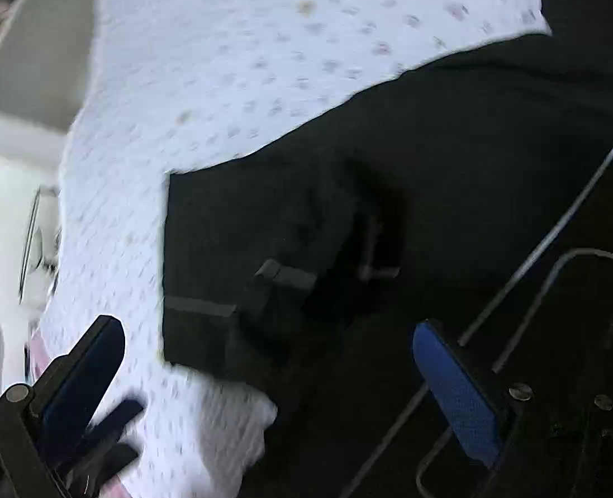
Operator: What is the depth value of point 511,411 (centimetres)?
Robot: approx. 6.8 cm
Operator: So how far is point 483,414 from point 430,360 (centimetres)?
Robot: approx. 3.6 cm
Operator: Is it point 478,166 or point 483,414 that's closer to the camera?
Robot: point 483,414
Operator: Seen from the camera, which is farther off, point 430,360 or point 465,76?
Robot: point 465,76
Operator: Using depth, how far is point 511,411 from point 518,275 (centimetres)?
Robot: approx. 11.8 cm
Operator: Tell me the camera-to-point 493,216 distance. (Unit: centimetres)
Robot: approx. 17.2 cm
